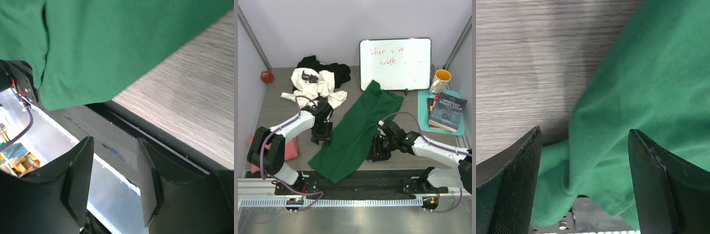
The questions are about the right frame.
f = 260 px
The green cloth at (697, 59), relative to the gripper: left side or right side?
right

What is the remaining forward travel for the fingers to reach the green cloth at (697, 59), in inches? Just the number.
1.1

